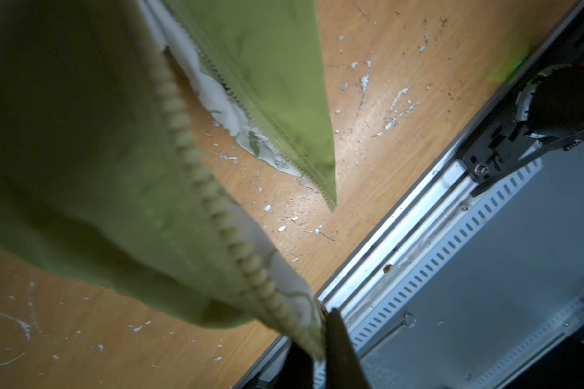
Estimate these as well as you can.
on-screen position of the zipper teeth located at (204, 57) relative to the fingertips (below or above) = Above.
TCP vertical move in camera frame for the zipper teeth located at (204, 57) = Up.
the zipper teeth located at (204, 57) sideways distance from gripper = Left: 3.4 in.
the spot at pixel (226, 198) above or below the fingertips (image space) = Above.
